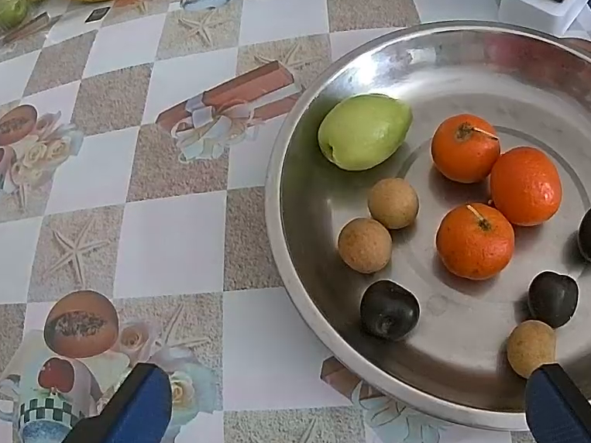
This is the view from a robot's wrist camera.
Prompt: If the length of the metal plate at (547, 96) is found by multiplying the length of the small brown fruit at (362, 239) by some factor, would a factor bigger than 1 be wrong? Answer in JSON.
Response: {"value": "no"}

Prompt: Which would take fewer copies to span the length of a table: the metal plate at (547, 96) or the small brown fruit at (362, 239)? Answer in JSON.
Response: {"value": "the metal plate"}

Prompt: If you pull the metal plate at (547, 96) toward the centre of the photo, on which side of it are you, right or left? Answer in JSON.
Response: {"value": "left"}

